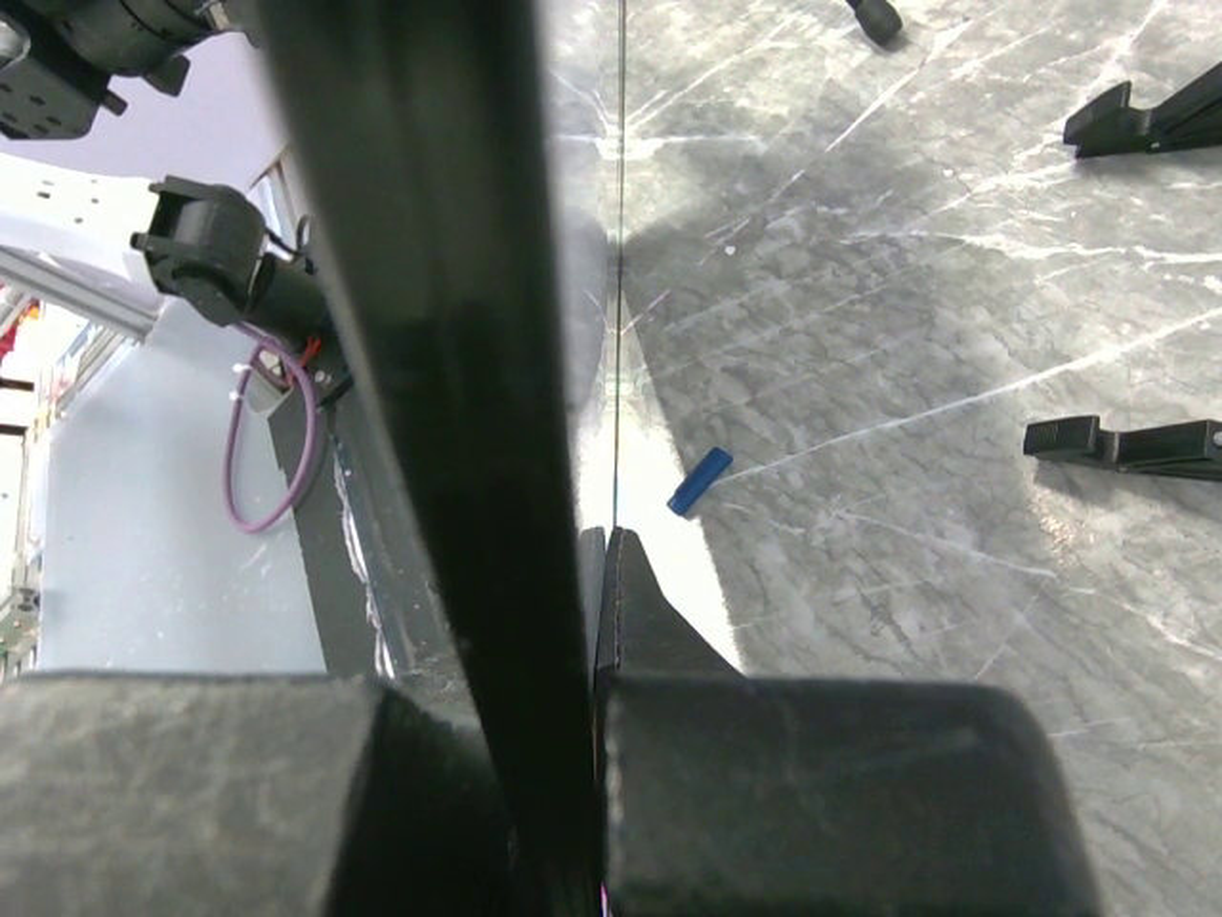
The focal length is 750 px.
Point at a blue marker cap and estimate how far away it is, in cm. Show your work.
Pixel: (718, 459)
Opposite edges: (672, 510), (725, 452)
Apparent size = sqrt((725 - 672)**2 + (510 - 452)**2) = 79 px
Actual size ~ 4.1 cm
Distance = focal length * actual size / apparent size = 750 * 4.1 / 79 = 38.9 cm
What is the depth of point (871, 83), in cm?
42.4
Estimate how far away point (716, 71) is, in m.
0.496
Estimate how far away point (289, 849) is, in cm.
3.0
